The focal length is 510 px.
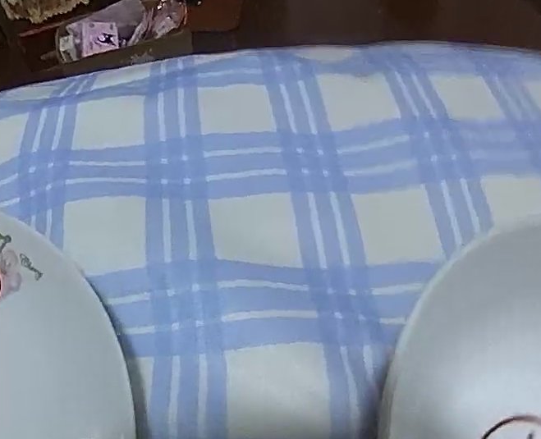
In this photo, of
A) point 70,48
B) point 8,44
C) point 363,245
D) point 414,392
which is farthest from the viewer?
point 8,44

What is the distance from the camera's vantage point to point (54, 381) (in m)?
0.132

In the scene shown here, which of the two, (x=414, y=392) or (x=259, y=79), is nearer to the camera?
(x=414, y=392)

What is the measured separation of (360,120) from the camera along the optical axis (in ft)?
0.655

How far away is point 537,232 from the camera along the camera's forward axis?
118 millimetres

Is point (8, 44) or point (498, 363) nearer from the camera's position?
point (498, 363)

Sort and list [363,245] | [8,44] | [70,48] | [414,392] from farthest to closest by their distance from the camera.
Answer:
[8,44] > [70,48] > [363,245] > [414,392]

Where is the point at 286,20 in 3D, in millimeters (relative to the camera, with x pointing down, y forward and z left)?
(-458, 1116, -63)

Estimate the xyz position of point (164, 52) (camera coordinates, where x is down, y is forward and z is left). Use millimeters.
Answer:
(-309, 882, 174)

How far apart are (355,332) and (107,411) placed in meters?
0.076

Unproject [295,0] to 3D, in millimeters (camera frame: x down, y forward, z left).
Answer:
(-543, 1185, -95)

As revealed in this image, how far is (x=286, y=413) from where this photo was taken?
0.430 ft

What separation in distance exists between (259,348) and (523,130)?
0.150m

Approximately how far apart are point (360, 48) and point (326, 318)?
148mm

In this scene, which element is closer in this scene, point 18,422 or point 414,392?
point 414,392

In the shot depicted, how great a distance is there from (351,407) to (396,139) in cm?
10.5

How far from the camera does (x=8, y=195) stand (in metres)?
0.174

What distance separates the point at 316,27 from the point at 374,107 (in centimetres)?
98.7

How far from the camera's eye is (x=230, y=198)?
176 mm

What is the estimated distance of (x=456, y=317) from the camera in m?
0.114

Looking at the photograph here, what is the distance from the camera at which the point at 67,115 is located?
0.660 feet

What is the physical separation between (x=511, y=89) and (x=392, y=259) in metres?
0.117

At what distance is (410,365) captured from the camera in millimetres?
98
